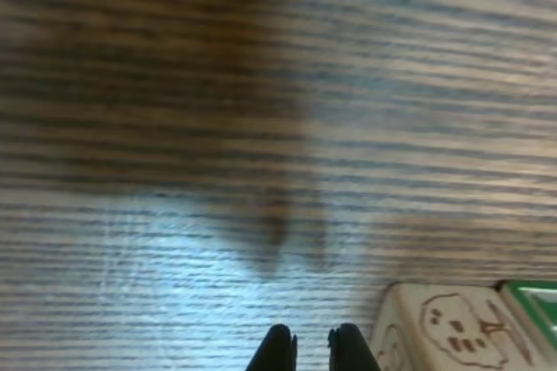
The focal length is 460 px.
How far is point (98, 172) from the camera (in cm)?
8.7
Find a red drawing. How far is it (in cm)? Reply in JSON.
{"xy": [465, 335], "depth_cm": 10.1}
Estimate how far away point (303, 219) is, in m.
0.100
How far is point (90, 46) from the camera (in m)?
0.076
